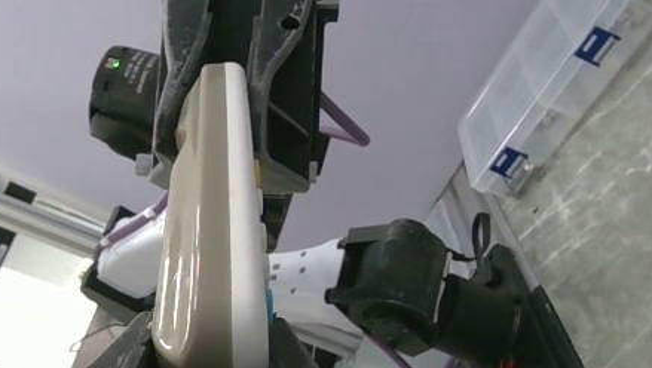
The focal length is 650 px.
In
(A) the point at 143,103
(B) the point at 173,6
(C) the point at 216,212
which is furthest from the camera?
(A) the point at 143,103

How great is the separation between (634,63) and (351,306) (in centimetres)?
29.8

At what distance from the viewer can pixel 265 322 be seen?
0.363 feet

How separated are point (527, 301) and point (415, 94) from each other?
0.31 m

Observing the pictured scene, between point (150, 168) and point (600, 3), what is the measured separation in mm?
433

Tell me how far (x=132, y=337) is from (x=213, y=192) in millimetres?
32

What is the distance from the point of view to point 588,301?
18.60 inches

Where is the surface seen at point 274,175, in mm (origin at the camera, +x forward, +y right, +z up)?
(249, -21, 3)

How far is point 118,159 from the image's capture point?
843 mm

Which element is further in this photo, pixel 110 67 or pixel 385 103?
pixel 385 103

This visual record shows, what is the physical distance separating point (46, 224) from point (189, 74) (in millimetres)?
712

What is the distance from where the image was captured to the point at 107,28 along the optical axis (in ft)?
2.49

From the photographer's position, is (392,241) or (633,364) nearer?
(633,364)

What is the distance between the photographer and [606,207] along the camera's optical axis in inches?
19.82

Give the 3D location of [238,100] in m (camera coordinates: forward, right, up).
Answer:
(0.157, -0.022, 0.020)

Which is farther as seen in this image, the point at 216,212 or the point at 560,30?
the point at 560,30

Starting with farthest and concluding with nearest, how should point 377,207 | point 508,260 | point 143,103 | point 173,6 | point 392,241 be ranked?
1. point 377,207
2. point 508,260
3. point 392,241
4. point 143,103
5. point 173,6

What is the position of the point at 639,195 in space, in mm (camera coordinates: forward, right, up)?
(476, 213, -9)

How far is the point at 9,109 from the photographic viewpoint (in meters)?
0.82

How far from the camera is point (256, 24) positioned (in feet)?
0.86

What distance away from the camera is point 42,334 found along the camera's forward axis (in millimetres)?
3395

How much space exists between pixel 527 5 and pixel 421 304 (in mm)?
391

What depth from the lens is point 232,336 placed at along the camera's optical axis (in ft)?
0.34
